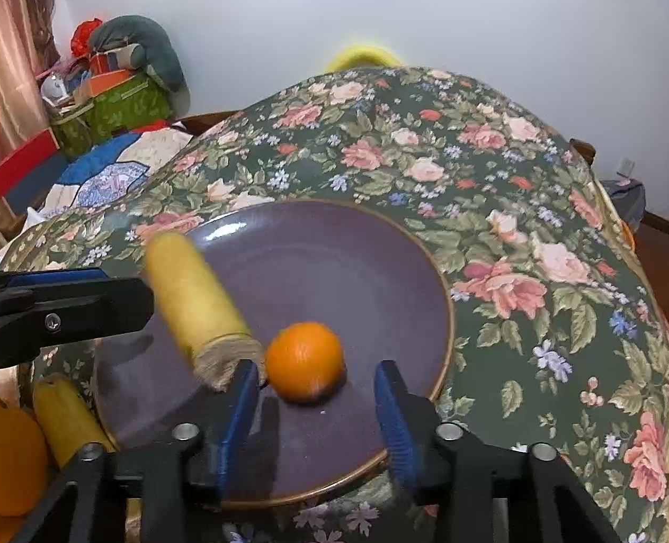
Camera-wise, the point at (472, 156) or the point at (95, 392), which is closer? The point at (95, 392) is nearer.
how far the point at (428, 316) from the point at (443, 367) approx 1.2 inches
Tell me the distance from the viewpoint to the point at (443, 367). Close to 5.0 inches.
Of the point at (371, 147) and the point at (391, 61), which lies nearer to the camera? The closer one is the point at (371, 147).
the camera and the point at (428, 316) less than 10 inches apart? Yes
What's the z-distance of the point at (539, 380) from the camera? Roughly 5.5 inches from the viewpoint.
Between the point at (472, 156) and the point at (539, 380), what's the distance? It comes to 11.0 inches.
